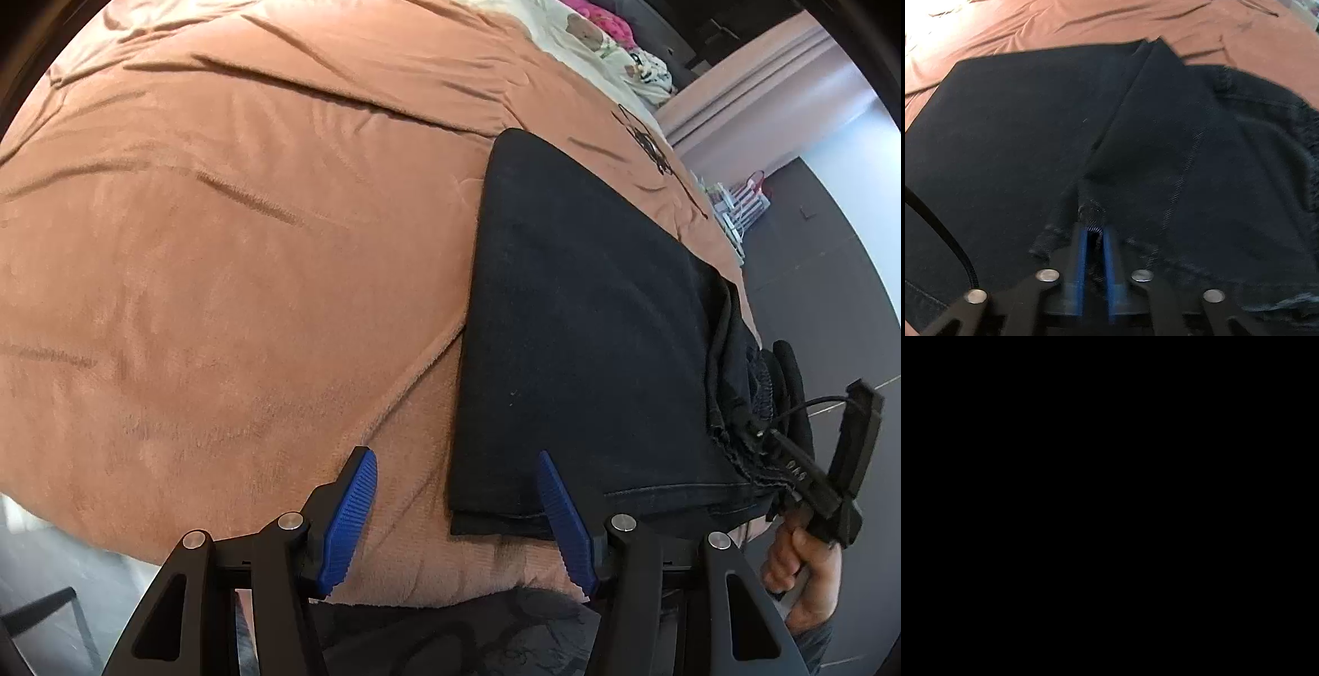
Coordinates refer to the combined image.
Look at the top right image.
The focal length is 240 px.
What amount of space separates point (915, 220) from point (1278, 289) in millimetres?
278

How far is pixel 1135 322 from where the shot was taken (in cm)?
6.1

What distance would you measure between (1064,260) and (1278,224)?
0.501 ft

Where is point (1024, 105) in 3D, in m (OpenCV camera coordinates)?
(-0.079, -0.057, 0.202)

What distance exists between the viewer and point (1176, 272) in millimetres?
126

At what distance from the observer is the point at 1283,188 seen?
0.15 metres

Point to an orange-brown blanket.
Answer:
[1081,8]

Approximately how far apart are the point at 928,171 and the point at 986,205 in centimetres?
8.1

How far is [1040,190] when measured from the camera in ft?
0.52

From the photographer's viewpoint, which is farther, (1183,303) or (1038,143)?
(1038,143)

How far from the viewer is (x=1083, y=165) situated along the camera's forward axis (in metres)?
0.17

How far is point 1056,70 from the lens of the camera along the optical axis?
0.741 ft

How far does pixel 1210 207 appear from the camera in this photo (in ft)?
0.49

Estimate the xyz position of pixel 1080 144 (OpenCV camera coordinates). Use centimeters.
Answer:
(-2.4, -1.8, 17.8)

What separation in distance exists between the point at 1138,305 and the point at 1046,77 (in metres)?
0.22

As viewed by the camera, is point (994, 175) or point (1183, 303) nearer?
point (1183, 303)

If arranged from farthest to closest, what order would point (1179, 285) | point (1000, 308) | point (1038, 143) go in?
point (1038, 143), point (1179, 285), point (1000, 308)

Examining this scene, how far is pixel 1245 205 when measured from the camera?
15.0 cm
